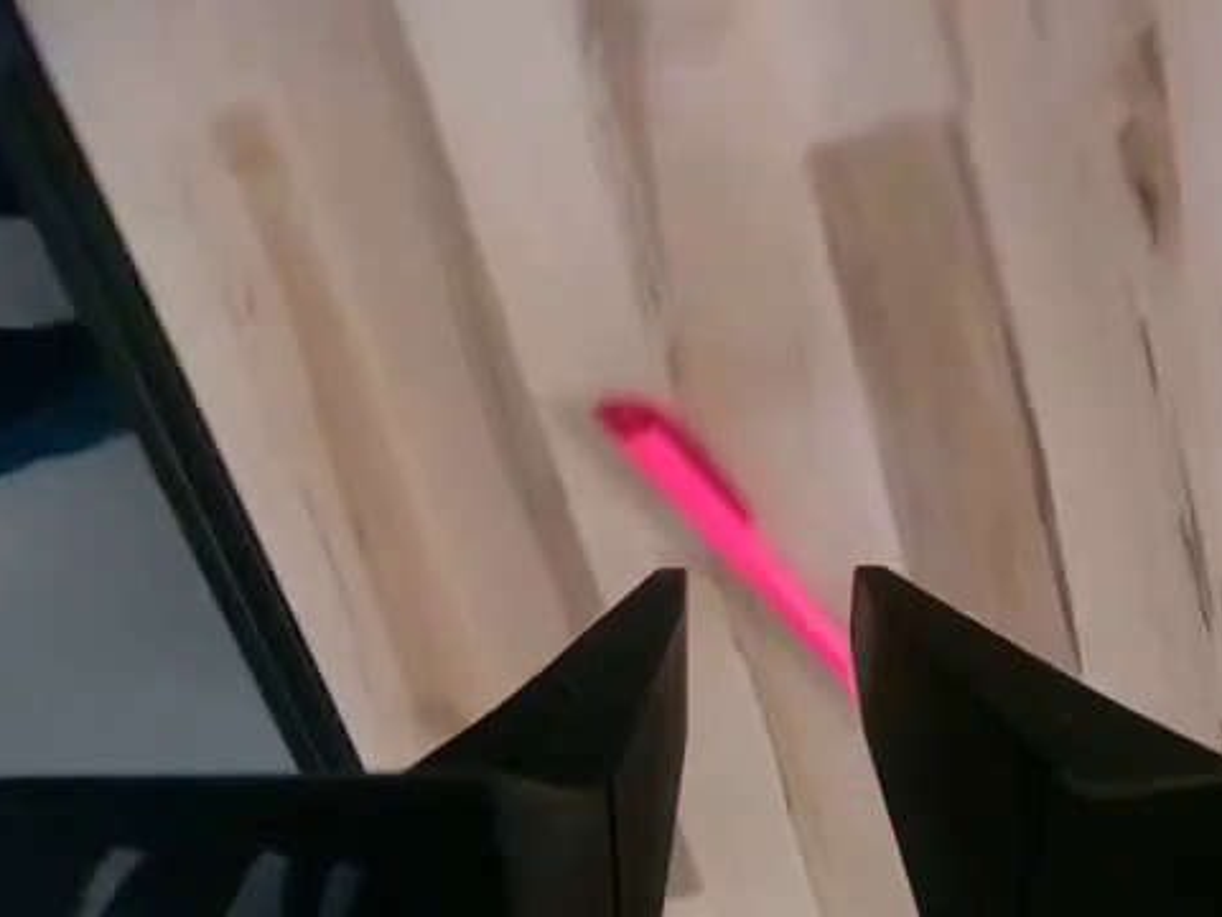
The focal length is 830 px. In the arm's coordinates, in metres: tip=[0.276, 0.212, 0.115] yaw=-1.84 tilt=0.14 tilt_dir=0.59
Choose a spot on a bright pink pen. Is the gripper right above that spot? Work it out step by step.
Bright pink pen: pixel (711, 520)
Spot straight below the gripper: (787, 407)
Offset right in the picture ≈ -0.021 m
Offset up in the picture ≈ -0.031 m
Picture right, in the arm's axes = (cos(yaw), sin(yaw)) = (cos(-1.84), sin(-1.84)) = (-0.266, -0.964)
Picture up, in the arm's axes = (-sin(yaw), cos(yaw)) = (0.964, -0.266)
Move = offset right × picture right + offset up × picture up = -0.021 × (-0.266, -0.964) + (-0.031) × (0.964, -0.266) = (-0.024, 0.028) m
Goal = tip + move = (0.276, 0.212) + (-0.024, 0.028) = (0.252, 0.240) m
Distance to move = √((-0.024)² + 0.028²) = 0.037 m
Lined up (within 0.02 m)? 0.037 ≥ 0.02, so no
